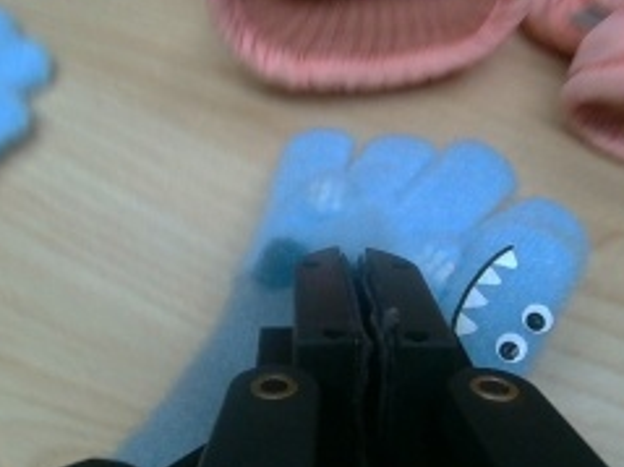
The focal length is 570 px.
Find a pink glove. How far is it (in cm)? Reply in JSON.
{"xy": [330, 24], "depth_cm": 16.9}
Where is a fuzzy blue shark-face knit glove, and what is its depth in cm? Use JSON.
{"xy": [408, 199], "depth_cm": 12.2}
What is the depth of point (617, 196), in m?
0.169
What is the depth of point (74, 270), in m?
0.149
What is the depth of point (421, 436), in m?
0.077
